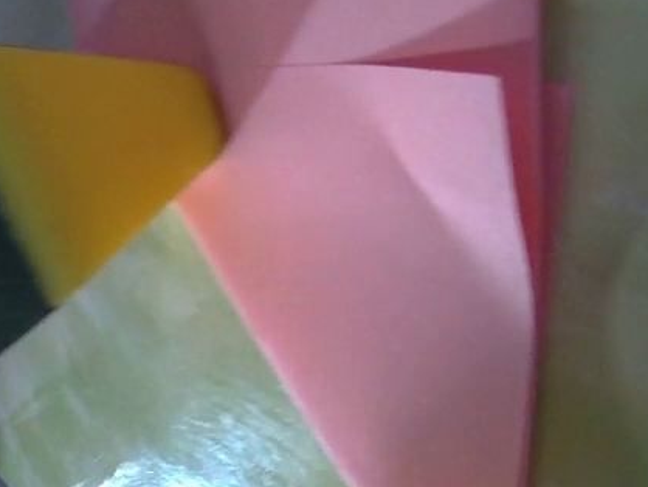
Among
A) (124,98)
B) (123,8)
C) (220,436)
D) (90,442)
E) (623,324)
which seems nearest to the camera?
(623,324)

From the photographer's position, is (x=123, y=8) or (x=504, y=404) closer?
(x=504, y=404)

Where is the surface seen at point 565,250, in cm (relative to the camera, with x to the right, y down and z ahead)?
(2.8, 0.1, 6.9)

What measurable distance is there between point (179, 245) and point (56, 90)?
0.161ft

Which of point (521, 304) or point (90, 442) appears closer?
point (521, 304)

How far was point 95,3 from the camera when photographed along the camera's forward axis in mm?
119

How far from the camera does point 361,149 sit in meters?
0.085

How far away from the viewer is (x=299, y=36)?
8.7 cm

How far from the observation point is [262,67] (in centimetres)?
9.4

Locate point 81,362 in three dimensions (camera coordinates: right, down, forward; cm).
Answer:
(-7.5, 3.7, 18.2)

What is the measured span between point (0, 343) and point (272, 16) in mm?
60

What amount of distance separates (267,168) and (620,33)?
0.055 metres

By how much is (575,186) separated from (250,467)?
3.82 inches

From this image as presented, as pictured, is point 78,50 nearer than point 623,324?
No

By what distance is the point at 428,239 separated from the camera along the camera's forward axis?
0.082m

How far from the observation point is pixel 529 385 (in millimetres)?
77

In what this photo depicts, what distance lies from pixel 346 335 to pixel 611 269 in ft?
0.144

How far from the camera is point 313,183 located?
0.306ft

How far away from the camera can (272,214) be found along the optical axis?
0.102m

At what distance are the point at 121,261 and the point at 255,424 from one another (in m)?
0.051

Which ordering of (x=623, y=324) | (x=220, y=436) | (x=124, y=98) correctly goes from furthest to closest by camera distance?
(x=220, y=436) > (x=124, y=98) > (x=623, y=324)

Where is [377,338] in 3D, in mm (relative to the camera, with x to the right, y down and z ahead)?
(8, 15, 93)

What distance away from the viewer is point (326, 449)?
0.110m
